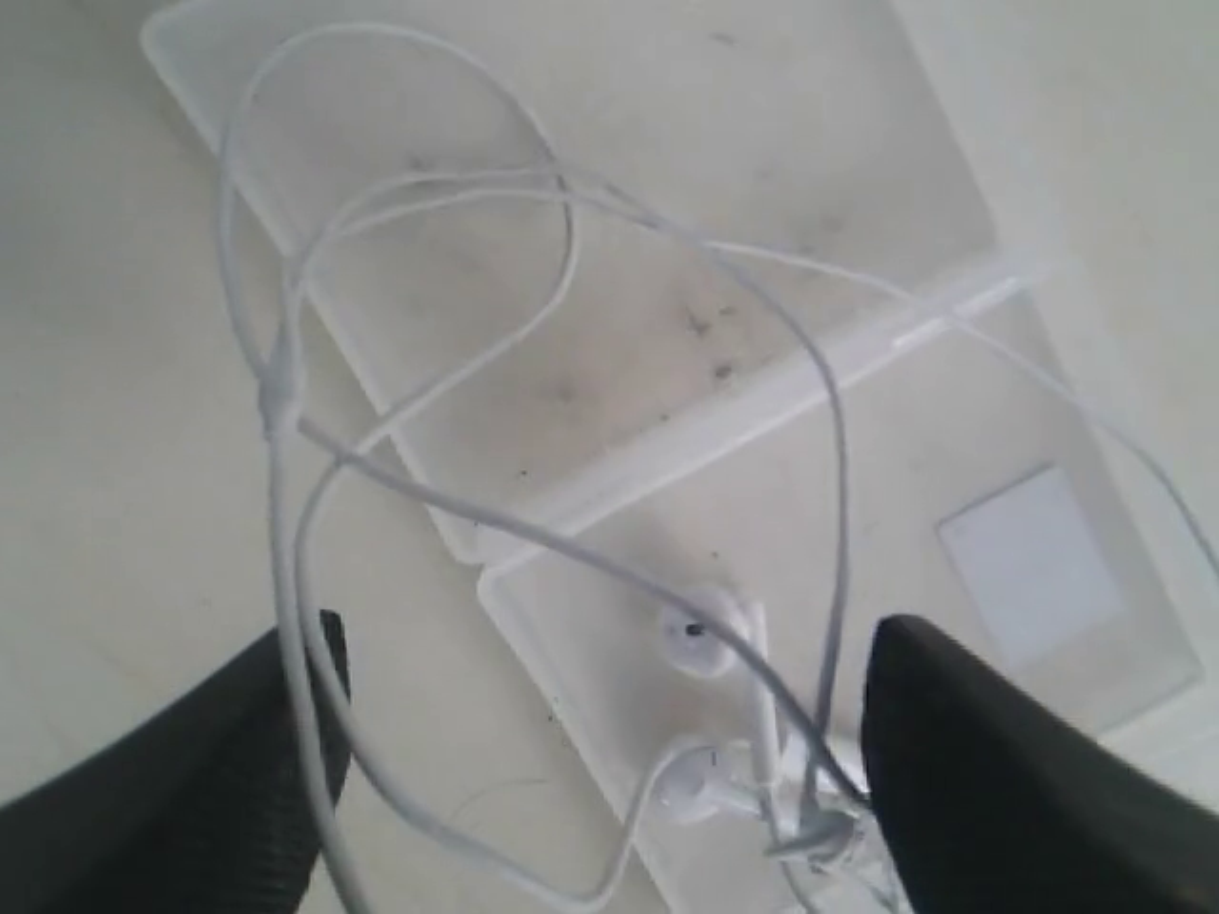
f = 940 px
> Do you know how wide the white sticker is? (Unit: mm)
around 25 mm
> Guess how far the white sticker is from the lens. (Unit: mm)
around 175 mm
